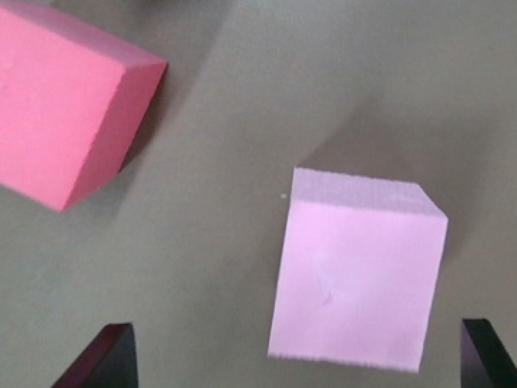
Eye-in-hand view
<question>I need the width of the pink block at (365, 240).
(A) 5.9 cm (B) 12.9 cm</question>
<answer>A</answer>
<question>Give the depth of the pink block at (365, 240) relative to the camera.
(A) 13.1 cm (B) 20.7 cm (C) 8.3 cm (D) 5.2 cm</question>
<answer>B</answer>
